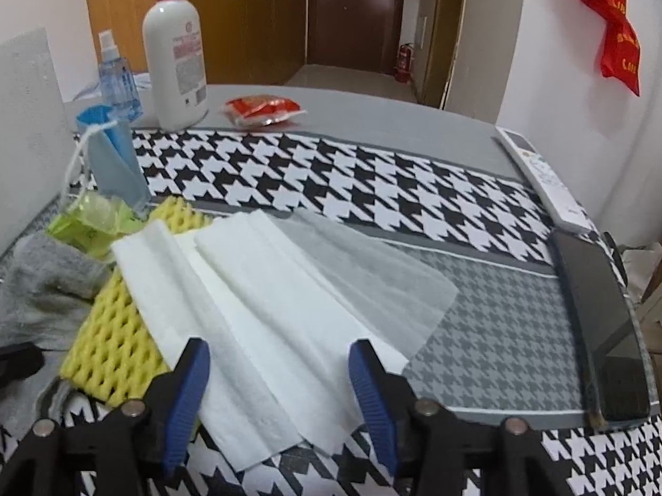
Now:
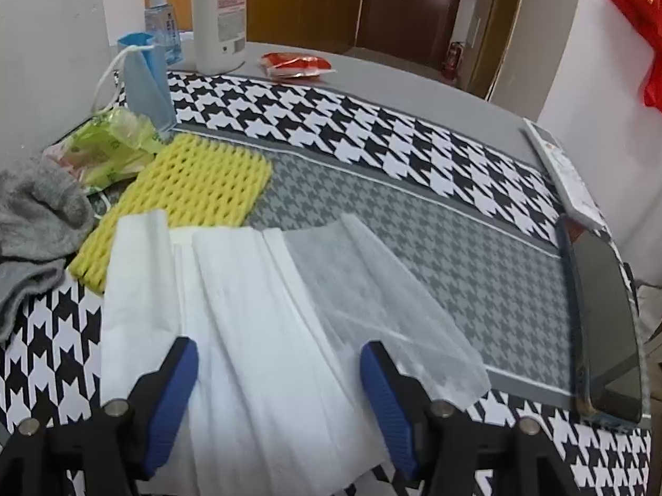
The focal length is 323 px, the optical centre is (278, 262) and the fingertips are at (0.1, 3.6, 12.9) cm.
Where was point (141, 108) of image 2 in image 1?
[111, 187]
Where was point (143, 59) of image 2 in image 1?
[107, 138]
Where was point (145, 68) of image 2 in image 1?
[110, 148]
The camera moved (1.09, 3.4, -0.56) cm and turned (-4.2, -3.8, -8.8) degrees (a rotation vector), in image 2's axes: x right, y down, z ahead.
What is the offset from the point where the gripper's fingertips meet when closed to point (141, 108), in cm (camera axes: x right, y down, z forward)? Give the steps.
In image 1: (111, 187)
Lens distortion: too large to triangulate
Depth by eye ≈ 22.4 cm
Right of the camera ≈ -11.2 cm
Down from the camera ≈ -12.5 cm
Offset = (right, down, depth) - fingertips = (-11.2, -12.5, 22.4) - (0.1, 3.6, 12.9) = (-11.3, -16.1, 9.5) cm
Would closing now pinch that exact spot? no
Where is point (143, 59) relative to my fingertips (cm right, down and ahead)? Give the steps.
In image 1: (107, 138)
Lens distortion: too large to triangulate
Depth by eye ≈ 16.4 cm
Right of the camera ≈ -8.7 cm
Down from the camera ≈ -13.1 cm
Offset = (right, down, depth) - fingertips = (-8.7, -13.1, 16.4) - (0.1, 3.6, 12.9) = (-8.8, -16.7, 3.5) cm
Would closing now pinch that exact spot? no
